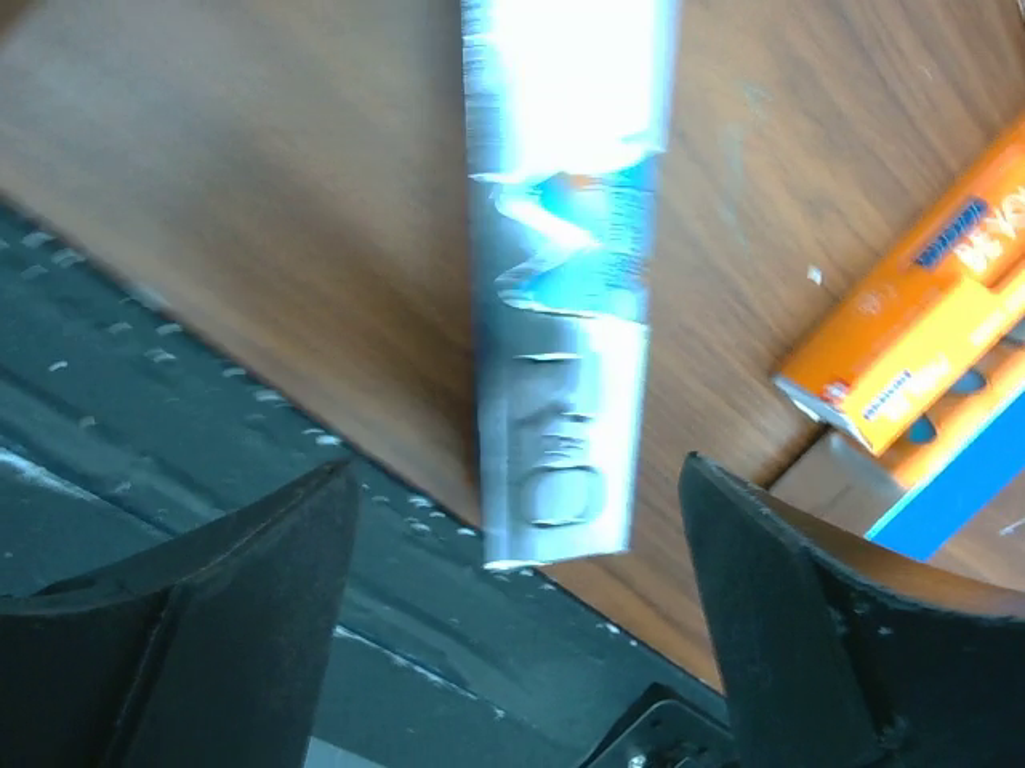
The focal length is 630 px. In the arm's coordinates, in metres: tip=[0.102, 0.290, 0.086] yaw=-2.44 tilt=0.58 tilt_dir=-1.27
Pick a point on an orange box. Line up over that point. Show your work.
Orange box: at (945, 295)
Going straight down, the gripper lands at: (485, 408)
Offset right in the image: about 0.164 m
Offset up in the image: about 0.027 m
Image right, in the arm's axes = (cos(yaw), sin(yaw)) = (cos(-2.44), sin(-2.44)) = (-0.764, -0.645)
Image up, in the arm's axes = (-sin(yaw), cos(yaw)) = (0.645, -0.764)
Move = offset right * image right + offset up * image up = 0.164 * (-0.764, -0.645) + 0.027 * (0.645, -0.764) = (-0.108, -0.126) m
Goal = tip + move = (0.102, 0.290) + (-0.108, -0.126) = (-0.006, 0.164) m
Length of the move = sqrt((-0.108)^2 + (-0.126)^2) = 0.166 m
Lined up already (within 0.02 m)? 0.166 >= 0.02, so no
